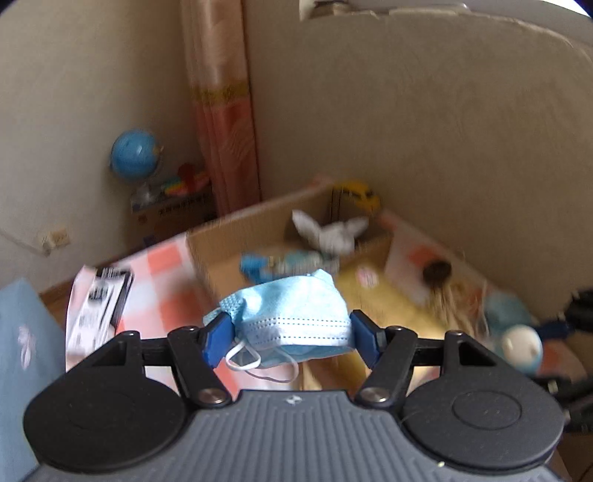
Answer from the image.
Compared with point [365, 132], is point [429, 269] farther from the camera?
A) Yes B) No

B) No

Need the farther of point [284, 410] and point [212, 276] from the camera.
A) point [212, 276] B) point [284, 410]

A) point [212, 276]

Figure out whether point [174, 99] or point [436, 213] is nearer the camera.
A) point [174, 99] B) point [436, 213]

B) point [436, 213]

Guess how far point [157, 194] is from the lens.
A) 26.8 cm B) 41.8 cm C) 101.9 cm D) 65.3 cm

C) 101.9 cm

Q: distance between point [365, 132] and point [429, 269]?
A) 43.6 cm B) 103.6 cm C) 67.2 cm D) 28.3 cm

D) 28.3 cm

